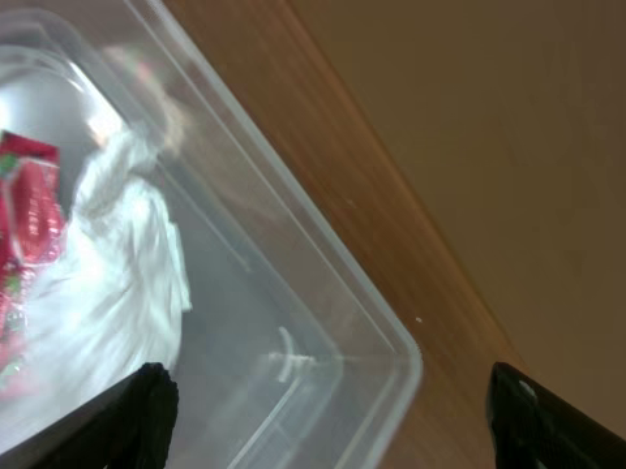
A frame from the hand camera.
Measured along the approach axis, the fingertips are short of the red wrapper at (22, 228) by 5 inches.
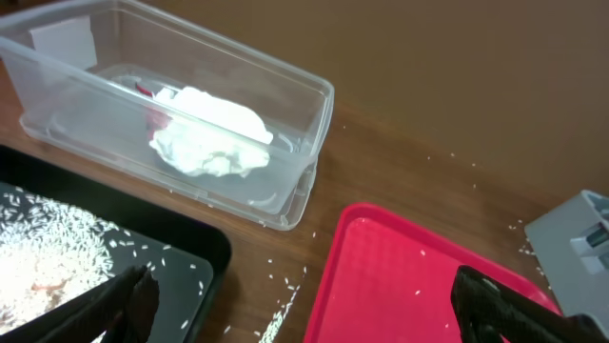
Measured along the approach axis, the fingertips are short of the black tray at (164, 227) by 6 inches.
